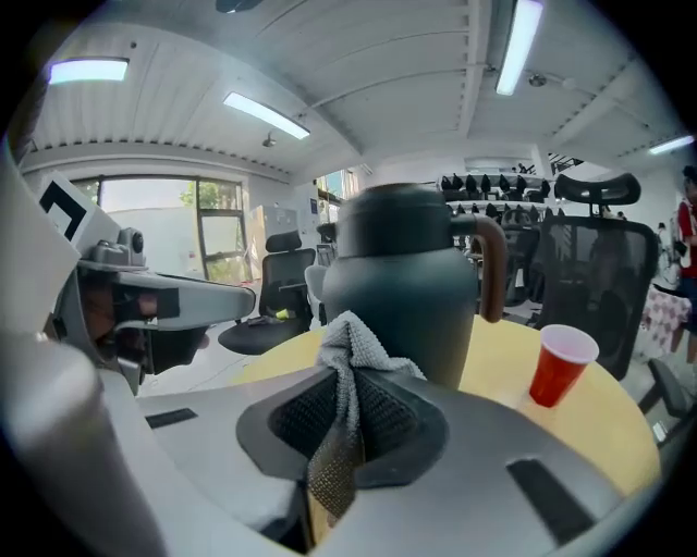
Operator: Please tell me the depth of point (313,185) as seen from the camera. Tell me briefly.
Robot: About 4.45m from the camera.
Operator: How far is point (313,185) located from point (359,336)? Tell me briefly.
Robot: Approximately 5.36m.
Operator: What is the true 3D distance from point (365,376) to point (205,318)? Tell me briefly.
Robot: The distance is about 0.11m.
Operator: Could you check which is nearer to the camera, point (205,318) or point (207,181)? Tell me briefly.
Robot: Point (205,318), I think.
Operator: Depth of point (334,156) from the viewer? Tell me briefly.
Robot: Maybe 2.98m.
